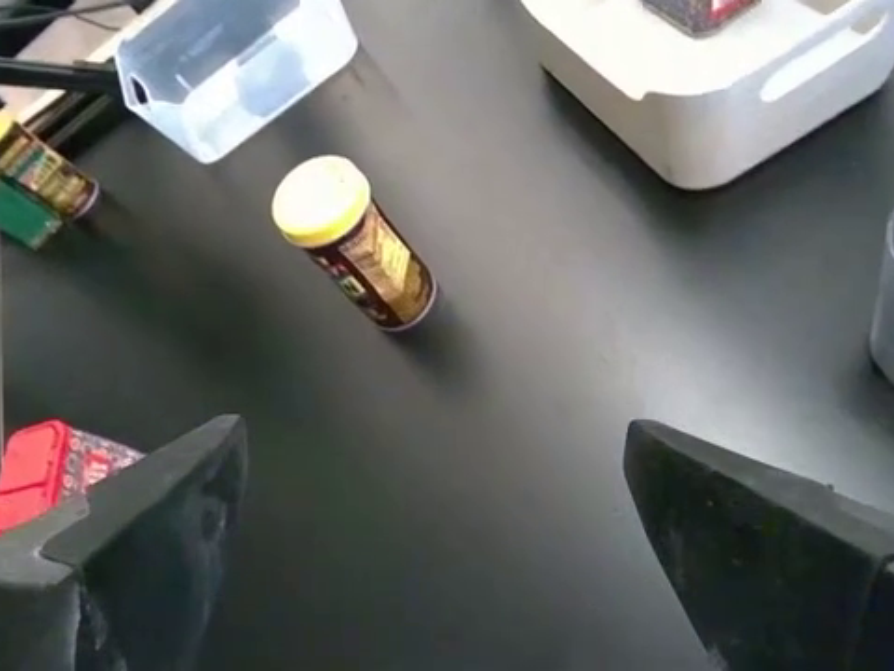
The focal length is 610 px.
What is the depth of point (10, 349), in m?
0.57
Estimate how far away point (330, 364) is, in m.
0.40
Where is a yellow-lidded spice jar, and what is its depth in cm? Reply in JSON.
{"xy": [326, 213], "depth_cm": 29.5}
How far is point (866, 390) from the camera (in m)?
0.26
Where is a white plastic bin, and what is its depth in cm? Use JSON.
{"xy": [706, 101], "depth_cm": 26.7}
